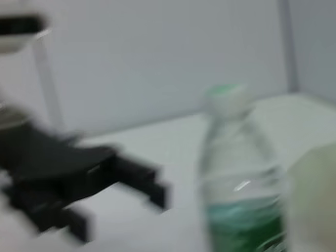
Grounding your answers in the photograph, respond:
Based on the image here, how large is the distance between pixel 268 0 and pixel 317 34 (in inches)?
4.45

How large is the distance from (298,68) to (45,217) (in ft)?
2.174

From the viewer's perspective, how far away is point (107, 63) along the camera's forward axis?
0.927m

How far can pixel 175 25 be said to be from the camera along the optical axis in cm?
94.1

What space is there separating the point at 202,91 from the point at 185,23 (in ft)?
0.390

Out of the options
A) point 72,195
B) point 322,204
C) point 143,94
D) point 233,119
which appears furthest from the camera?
point 143,94

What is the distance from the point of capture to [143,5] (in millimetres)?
918

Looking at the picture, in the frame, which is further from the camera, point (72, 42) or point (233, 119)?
point (72, 42)

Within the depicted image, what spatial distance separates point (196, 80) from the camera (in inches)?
38.41

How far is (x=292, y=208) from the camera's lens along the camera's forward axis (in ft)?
1.988

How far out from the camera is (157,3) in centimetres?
92.3

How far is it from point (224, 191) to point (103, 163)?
0.107m

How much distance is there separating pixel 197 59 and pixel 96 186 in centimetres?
53.4

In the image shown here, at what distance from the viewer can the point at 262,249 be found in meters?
0.413

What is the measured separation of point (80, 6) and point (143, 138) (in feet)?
0.711

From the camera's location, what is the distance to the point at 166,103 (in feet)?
3.191

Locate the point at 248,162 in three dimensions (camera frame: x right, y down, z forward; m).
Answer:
(0.056, 0.026, 0.407)

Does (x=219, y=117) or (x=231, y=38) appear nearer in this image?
(x=219, y=117)

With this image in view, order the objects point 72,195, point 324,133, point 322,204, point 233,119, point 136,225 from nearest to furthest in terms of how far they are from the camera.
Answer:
point 233,119, point 72,195, point 322,204, point 136,225, point 324,133

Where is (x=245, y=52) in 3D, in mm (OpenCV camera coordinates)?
(130, -124, 985)

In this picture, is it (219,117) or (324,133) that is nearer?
(219,117)

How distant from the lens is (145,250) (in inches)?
22.51

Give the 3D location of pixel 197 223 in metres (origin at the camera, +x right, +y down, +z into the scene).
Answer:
(0.031, 0.099, 0.608)
